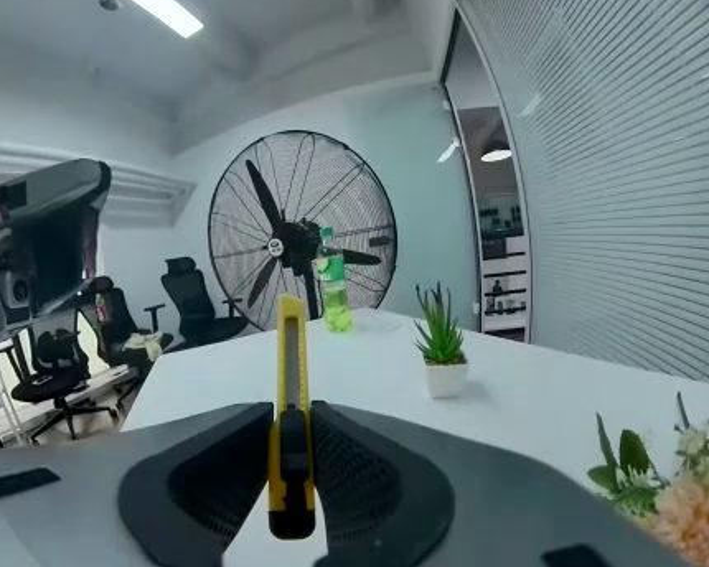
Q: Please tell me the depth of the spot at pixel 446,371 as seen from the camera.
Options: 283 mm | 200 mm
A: 283 mm
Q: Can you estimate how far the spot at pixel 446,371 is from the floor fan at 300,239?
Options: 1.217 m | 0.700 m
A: 0.700 m
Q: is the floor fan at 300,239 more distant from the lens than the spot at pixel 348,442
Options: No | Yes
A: Yes
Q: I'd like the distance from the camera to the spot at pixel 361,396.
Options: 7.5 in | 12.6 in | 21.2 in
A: 12.6 in
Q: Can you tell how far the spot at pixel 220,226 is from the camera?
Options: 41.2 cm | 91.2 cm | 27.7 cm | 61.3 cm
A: 91.2 cm
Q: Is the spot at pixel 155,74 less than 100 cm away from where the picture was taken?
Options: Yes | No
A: No
